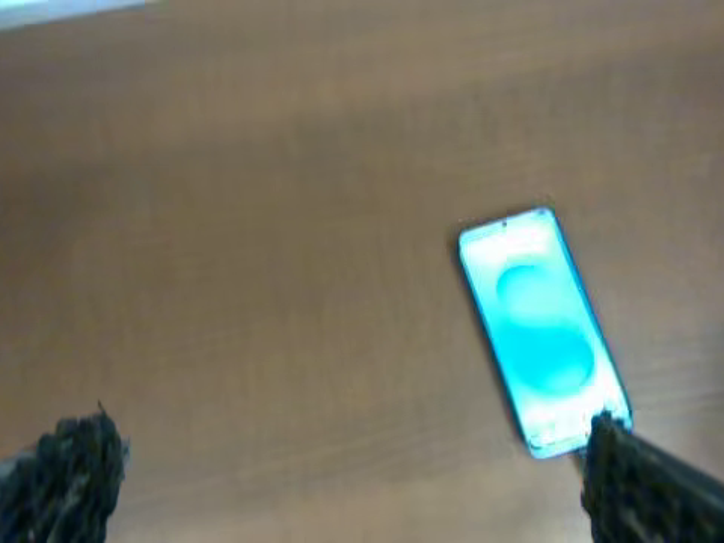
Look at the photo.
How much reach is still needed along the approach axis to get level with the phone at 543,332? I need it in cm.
I'd say 21.9 centimeters.
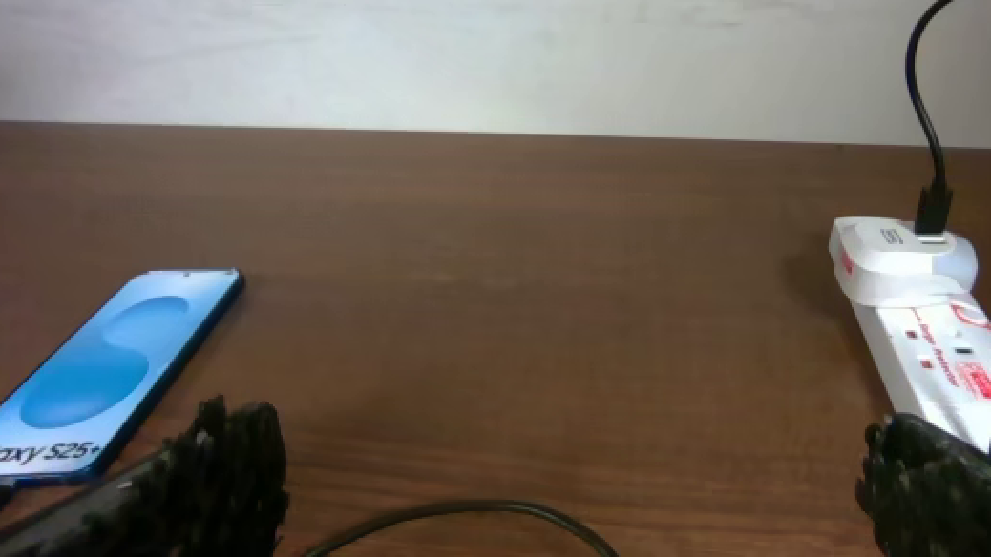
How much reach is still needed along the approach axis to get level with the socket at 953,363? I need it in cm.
I'd say 17.8 centimeters.
